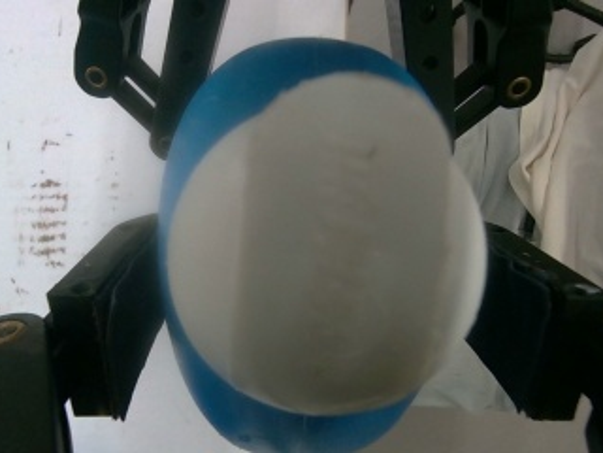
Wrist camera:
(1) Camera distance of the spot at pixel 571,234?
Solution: ~39.6 centimetres
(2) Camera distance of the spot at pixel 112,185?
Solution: ~32.7 centimetres
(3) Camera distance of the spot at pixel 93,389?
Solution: ~7.0 centimetres
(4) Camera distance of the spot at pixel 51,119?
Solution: ~32.4 centimetres
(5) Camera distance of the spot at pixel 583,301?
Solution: ~7.1 centimetres
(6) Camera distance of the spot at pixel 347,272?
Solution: ~6.3 centimetres
